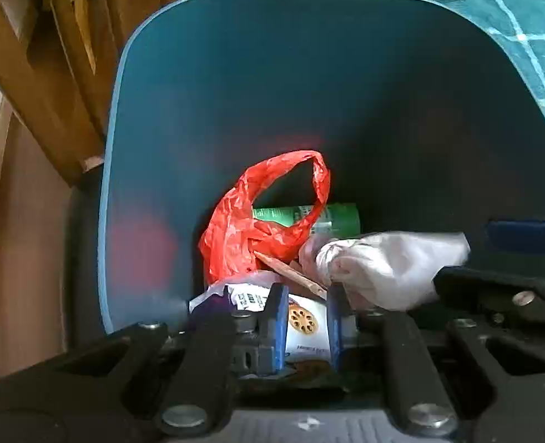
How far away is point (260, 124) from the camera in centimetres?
31.7

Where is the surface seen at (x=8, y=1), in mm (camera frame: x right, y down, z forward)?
(-812, -628, 918)

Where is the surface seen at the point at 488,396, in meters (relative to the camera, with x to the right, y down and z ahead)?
(0.039, 0.033, 0.064)

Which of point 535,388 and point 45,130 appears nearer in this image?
point 535,388

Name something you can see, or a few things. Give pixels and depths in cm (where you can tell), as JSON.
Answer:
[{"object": "teal checked blanket", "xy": [534, 13], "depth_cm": 41.3}, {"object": "red plastic bag", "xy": [256, 224], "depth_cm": 38.8}, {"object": "teal bin", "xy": [256, 58], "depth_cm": 25.7}, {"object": "green wrapper", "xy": [339, 216], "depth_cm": 42.0}, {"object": "crumpled white tissue", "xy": [384, 263]}]

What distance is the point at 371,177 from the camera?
0.377m

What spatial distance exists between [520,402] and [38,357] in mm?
991

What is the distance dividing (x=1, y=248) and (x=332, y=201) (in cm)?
88.5

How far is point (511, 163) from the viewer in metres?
0.218

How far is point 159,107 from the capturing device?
22.7cm

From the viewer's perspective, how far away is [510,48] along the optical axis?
1.299ft

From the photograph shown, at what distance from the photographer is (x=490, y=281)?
138 millimetres

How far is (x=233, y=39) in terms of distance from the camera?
23.9 centimetres

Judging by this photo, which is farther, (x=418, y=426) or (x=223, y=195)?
(x=223, y=195)

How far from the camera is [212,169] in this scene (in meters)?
0.342

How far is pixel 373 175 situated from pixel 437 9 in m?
0.177

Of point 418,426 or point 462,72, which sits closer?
point 418,426

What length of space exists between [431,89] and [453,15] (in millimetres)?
60
